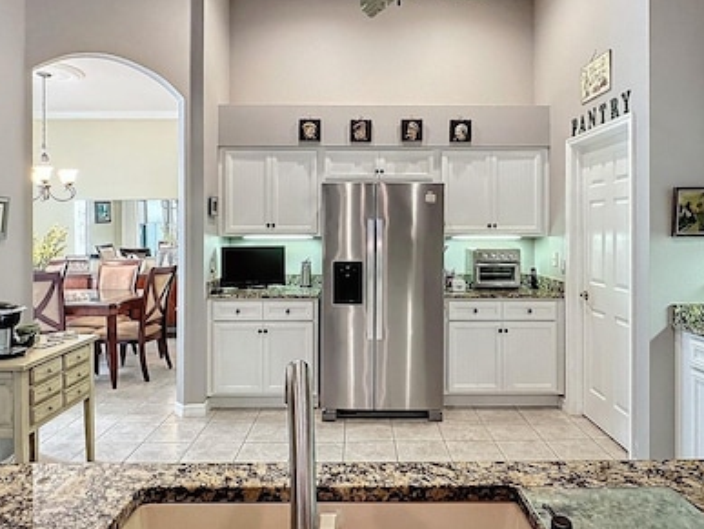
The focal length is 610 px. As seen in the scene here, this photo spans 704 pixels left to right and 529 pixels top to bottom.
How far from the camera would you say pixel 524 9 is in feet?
17.9

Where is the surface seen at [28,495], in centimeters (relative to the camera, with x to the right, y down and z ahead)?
(-55, 39, 108)

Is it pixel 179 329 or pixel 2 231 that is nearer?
pixel 2 231

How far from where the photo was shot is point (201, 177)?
4.61 m

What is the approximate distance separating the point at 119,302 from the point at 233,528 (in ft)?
16.7

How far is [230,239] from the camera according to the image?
5.46 metres

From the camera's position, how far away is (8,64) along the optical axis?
356cm

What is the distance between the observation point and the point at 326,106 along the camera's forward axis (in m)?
5.07

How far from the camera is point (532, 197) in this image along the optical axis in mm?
5132

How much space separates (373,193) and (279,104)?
1.37 m

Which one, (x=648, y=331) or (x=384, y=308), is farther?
(x=384, y=308)

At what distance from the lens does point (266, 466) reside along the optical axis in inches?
48.3

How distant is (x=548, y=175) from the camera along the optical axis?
5094mm

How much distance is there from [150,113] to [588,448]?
281 inches

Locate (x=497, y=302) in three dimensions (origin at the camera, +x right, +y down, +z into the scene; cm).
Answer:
(116, 30, 487)

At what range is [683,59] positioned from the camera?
3.21 metres

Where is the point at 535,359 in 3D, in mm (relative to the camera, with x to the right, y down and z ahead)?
(1457, 740, 4879)

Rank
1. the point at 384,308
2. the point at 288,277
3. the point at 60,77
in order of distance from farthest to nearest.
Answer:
the point at 60,77, the point at 288,277, the point at 384,308

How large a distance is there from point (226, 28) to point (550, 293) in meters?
3.61

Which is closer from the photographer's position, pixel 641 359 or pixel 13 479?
pixel 13 479

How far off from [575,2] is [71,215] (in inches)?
285

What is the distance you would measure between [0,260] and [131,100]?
485 cm

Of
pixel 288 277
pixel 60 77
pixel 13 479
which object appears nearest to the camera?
pixel 13 479
